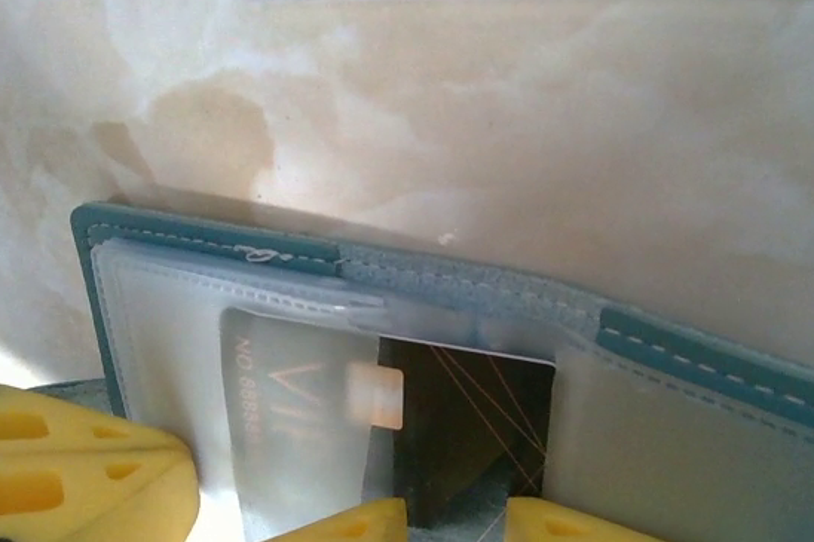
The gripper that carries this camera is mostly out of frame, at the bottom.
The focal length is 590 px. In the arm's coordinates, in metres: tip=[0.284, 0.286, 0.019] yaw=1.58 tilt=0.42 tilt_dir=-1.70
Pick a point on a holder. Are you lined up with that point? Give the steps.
Holder: pixel (752, 373)
Where the gripper would land: (459, 524)
Error right in the image ≈ 0.037 m
Error up in the image ≈ 0.034 m
Image right, in the arm's axes = (cos(yaw), sin(yaw)) = (cos(1.58), sin(1.58)) = (-0.009, 1.000)
Image up, in the arm's axes = (-sin(yaw), cos(yaw)) = (-1.000, -0.009)
Move = error right · image right + error up · image up = 0.037 · (-0.009, 1.000) + 0.034 · (-1.000, -0.009) = (-0.034, 0.037) m
New position = tip + move = (0.284, 0.286) + (-0.034, 0.037) = (0.250, 0.323) m
Distance to move = √((-0.034)² + 0.037²) = 0.050 m
Lined up (within 0.02 m)? 0.050 ≥ 0.02, so no
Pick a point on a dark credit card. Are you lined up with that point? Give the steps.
Dark credit card: pixel (470, 403)
Where the gripper would land: (459, 524)
Error right in the image ≈ 0.001 m
Error up in the image ≈ 0.022 m
Image right, in the arm's axes = (cos(yaw), sin(yaw)) = (cos(1.58), sin(1.58)) = (-0.009, 1.000)
Image up, in the arm's axes = (-sin(yaw), cos(yaw)) = (-1.000, -0.009)
Move = error right · image right + error up · image up = 0.001 · (-0.009, 1.000) + 0.022 · (-1.000, -0.009) = (-0.022, 0.001) m
New position = tip + move = (0.284, 0.286) + (-0.022, 0.001) = (0.262, 0.287) m
Distance to move = √((-0.022)² + 0.001²) = 0.022 m
Lined up (within 0.02 m)? 0.022 ≥ 0.02, so no
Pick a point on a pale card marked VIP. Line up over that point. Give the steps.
Pale card marked VIP: pixel (290, 403)
Where the gripper would land: (459, 524)
Error right in the image ≈ -0.030 m
Error up in the image ≈ 0.016 m
Image right, in the arm's axes = (cos(yaw), sin(yaw)) = (cos(1.58), sin(1.58)) = (-0.009, 1.000)
Image up, in the arm's axes = (-sin(yaw), cos(yaw)) = (-1.000, -0.009)
Move = error right · image right + error up · image up = -0.030 · (-0.009, 1.000) + 0.016 · (-1.000, -0.009) = (-0.016, -0.030) m
New position = tip + move = (0.284, 0.286) + (-0.016, -0.030) = (0.268, 0.256) m
Distance to move = √((-0.016)² + (-0.030)²) = 0.034 m
Lined up before moving (within 0.02 m)? 0.034 ≥ 0.02, so no
